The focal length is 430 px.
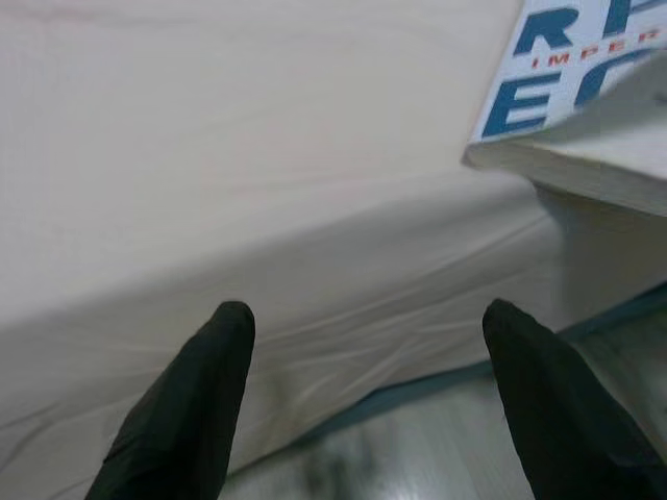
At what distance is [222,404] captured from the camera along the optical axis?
7.9cm

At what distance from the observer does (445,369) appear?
0.28 m

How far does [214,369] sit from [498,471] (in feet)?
1.88

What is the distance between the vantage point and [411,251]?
0.18m

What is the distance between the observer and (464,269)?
192 millimetres

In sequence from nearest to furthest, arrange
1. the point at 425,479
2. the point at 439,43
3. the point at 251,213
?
the point at 251,213, the point at 439,43, the point at 425,479

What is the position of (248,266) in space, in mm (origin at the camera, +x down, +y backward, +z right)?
(6, -167, -34)

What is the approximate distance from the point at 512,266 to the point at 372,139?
8.9cm

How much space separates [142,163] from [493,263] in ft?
0.54

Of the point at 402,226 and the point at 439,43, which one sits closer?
the point at 402,226

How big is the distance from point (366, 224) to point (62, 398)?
146 millimetres

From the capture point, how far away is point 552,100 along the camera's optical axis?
0.19 meters

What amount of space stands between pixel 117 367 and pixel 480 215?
16.4 cm

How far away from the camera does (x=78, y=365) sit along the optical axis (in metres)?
0.17

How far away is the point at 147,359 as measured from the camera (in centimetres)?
17.7

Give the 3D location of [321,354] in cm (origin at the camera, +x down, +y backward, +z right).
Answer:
(5.3, -21.5, -0.8)

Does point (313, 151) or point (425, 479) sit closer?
point (313, 151)

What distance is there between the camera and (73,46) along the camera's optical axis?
235 millimetres

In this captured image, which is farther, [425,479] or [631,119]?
[425,479]

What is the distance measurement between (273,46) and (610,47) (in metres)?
0.17

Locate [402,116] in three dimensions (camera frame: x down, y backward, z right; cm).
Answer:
(-6.1, -19.2, 3.0)

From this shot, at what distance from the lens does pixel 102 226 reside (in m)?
0.17

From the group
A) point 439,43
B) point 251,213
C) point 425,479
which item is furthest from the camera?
point 425,479
